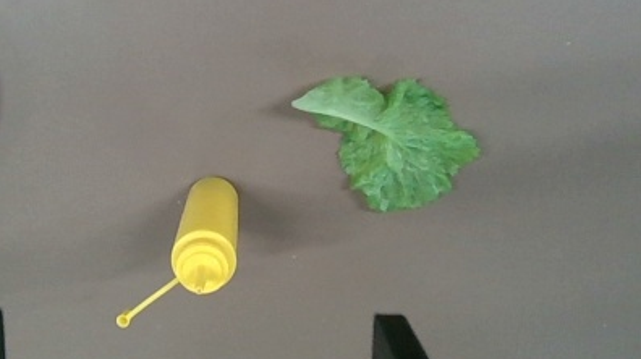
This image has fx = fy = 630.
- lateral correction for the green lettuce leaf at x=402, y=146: Right
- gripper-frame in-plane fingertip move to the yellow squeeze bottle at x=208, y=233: 0.6 centimeters to the left and 6.9 centimeters down
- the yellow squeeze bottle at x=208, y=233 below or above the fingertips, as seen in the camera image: Above
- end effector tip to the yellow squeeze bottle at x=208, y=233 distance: 28.9 centimeters
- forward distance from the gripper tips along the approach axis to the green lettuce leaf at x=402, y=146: 38.9 centimeters
